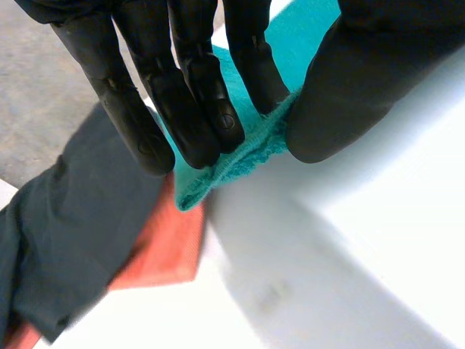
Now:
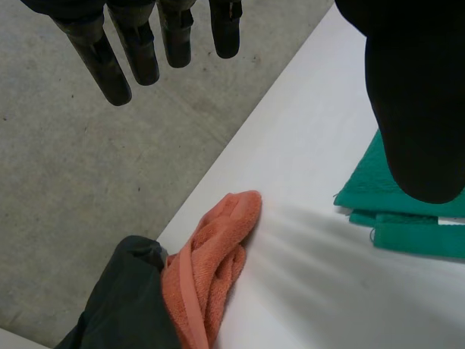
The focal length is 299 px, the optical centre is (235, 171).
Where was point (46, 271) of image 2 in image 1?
[18, 115]
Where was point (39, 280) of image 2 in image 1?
[9, 122]
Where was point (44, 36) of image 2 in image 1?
out of view
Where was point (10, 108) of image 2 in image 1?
out of view
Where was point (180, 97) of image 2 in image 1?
out of view
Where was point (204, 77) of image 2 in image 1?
out of view
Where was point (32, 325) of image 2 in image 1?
[2, 166]
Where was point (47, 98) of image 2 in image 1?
out of view
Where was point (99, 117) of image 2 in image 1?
out of view
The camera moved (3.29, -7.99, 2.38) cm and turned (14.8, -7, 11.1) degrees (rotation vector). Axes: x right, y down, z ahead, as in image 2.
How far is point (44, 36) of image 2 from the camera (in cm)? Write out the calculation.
In image 1: out of view, so can't triangulate
Depth by eye ≈ 56.4 cm
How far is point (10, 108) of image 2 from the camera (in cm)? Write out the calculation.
In image 1: out of view, so can't triangulate
Depth by eye ≈ 55.1 cm
